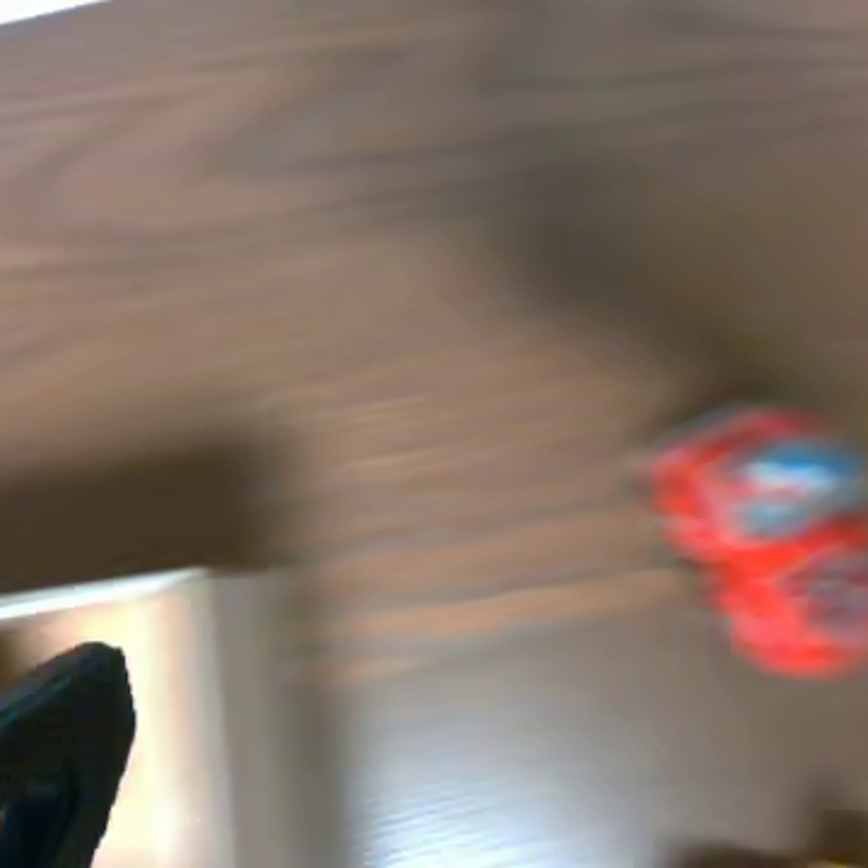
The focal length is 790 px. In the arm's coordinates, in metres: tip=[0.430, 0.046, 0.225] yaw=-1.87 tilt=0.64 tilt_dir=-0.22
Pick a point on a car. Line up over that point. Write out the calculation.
Car: at (787, 536)
Going straight down, the gripper lands at: (523, 634)
Gap right in the image ≈ 0.094 m
Gap up in the image ≈ 0.036 m
Image right, in the arm's axes = (cos(yaw), sin(yaw)) = (cos(-1.87), sin(-1.87)) = (-0.295, -0.956)
Image up, in the arm's axes = (-sin(yaw), cos(yaw)) = (0.956, -0.295)
Move = gap right × image right + gap up × image up = 0.094 × (-0.295, -0.956) + 0.036 × (0.956, -0.295) = (0.007, -0.100) m
Target = tip + move = (0.430, 0.046) + (0.007, -0.100) = (0.437, -0.054) m
Distance to move = √(0.007² + (-0.100)²) = 0.100 m
Already lined up (within 0.02 m)? 0.100 ≥ 0.02, so no
